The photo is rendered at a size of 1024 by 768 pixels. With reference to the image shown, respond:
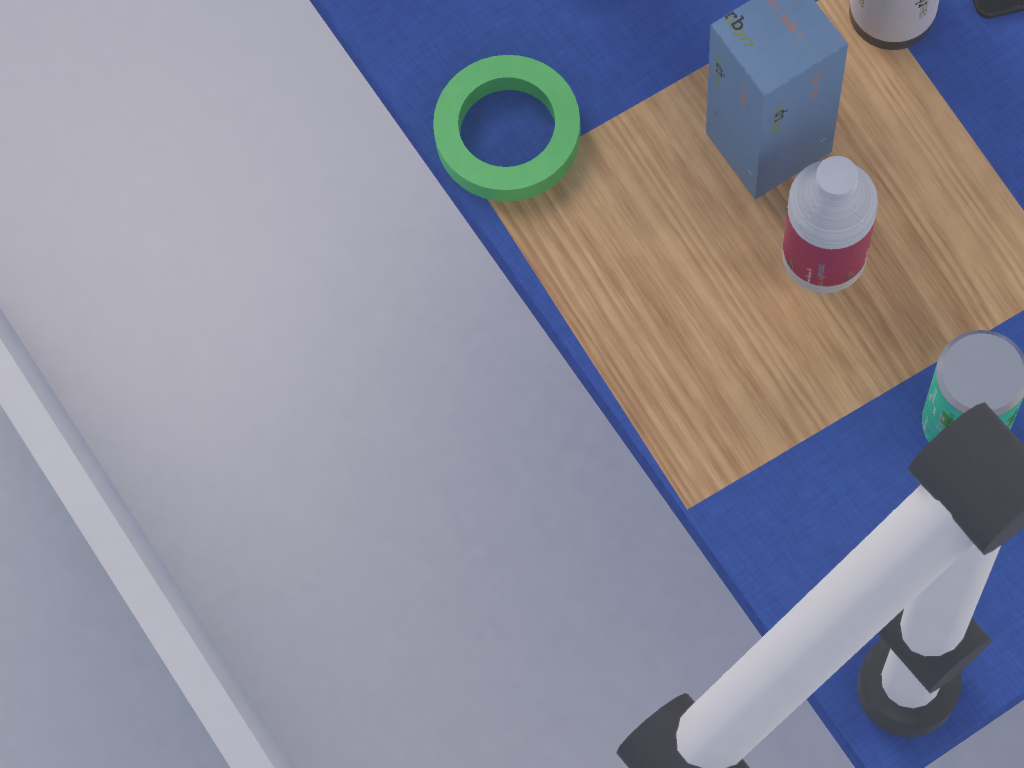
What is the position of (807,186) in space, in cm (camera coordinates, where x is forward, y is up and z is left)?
(202.0, 14.4, -21.5)

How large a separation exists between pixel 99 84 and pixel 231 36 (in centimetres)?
15.9

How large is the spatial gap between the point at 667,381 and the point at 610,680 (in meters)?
0.852

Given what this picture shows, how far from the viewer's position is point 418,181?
3.094 meters

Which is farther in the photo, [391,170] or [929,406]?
[391,170]

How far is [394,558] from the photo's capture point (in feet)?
9.712

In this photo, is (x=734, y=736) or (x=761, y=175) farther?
(x=761, y=175)

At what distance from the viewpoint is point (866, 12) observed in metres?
2.151

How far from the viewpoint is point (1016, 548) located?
2062 millimetres

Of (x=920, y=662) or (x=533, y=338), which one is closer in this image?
(x=920, y=662)

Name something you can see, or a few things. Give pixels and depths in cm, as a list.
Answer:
- bottle (829, 225): 201.8 cm

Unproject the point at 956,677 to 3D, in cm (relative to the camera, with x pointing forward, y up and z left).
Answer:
(199.8, -21.1, -32.0)

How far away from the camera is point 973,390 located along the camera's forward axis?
6.477 feet

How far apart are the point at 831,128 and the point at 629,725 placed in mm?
957

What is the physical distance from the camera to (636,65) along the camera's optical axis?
7.215ft

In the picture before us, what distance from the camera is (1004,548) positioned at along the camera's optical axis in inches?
81.19

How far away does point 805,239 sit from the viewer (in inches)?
80.45

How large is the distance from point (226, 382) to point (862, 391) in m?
1.092
